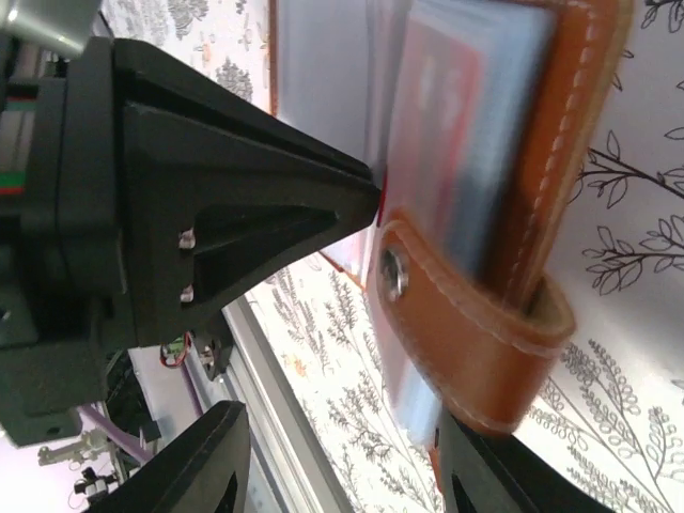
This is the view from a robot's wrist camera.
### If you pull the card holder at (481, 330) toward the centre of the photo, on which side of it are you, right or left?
left

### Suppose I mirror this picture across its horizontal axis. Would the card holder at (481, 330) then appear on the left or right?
right

